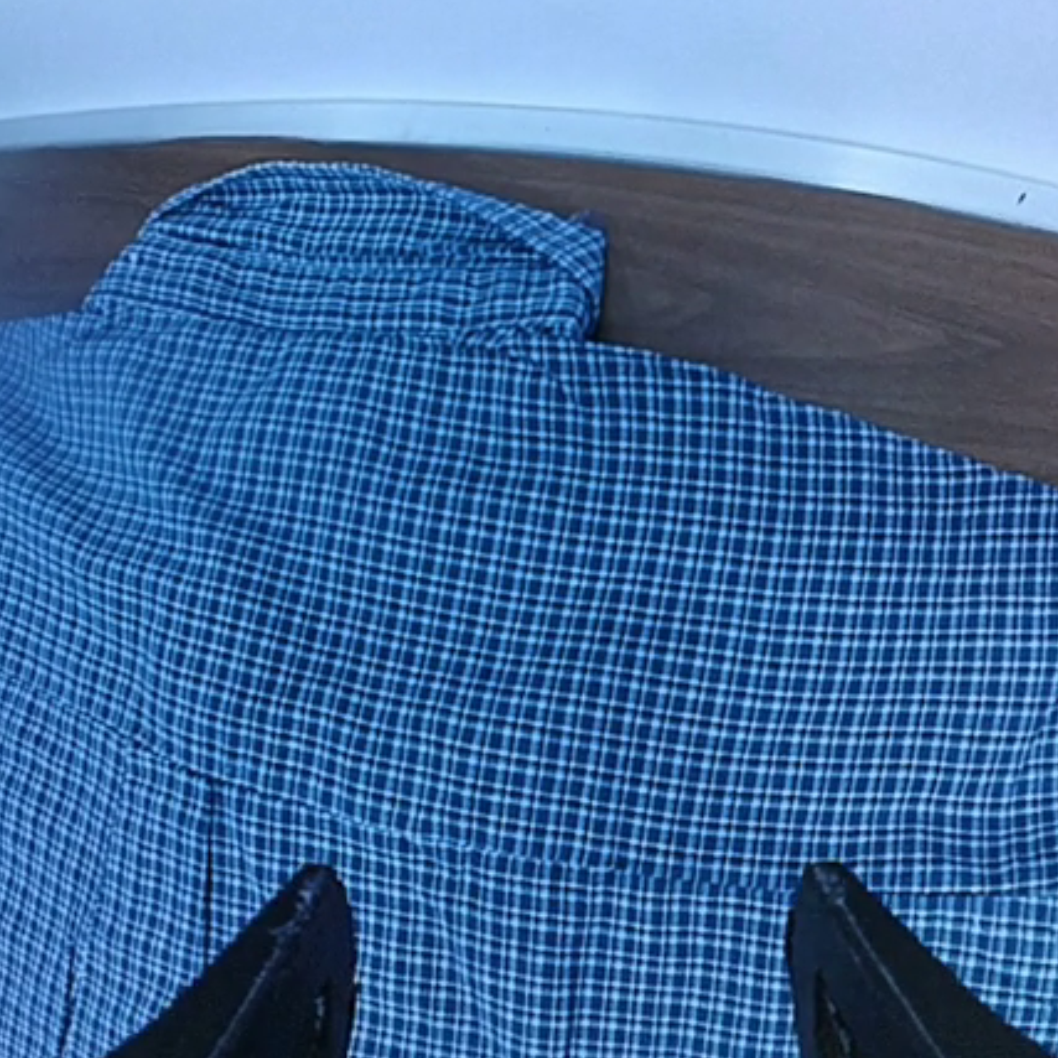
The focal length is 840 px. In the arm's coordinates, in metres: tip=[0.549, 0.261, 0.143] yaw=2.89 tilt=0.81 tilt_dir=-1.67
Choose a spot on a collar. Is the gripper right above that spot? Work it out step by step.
Collar: at (372, 249)
Spot straight below the gripper: (641, 850)
Gap right in the image ≈ -0.080 m
Gap up in the image ≈ 0.187 m
Image right, in the arm's axes = (cos(yaw), sin(yaw)) = (cos(2.89), sin(2.89)) = (-0.969, 0.249)
Image up, in the arm's axes = (-sin(yaw), cos(yaw)) = (-0.249, -0.969)
Move = gap right × image right + gap up × image up = -0.080 × (-0.969, 0.249) + 0.187 × (-0.249, -0.969) = (0.031, -0.201) m
Target = tip + move = (0.549, 0.261) + (0.031, -0.201) = (0.580, 0.060) m
Distance to move = √(0.031² + (-0.201)²) = 0.203 m
Lined up (within 0.02 m)? 0.203 ≥ 0.02, so no
